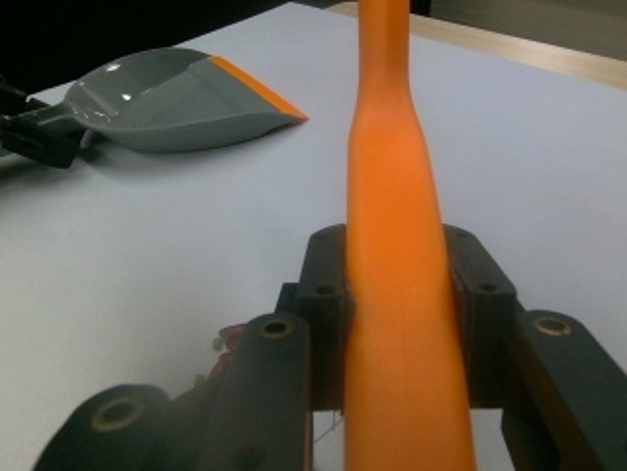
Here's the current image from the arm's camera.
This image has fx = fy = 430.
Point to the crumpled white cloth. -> There isn't a crumpled white cloth in this view.
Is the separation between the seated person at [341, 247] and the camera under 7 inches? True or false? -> I don't see a seated person.
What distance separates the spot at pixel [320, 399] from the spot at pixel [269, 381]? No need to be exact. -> roughly 1 inch
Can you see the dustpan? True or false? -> True.
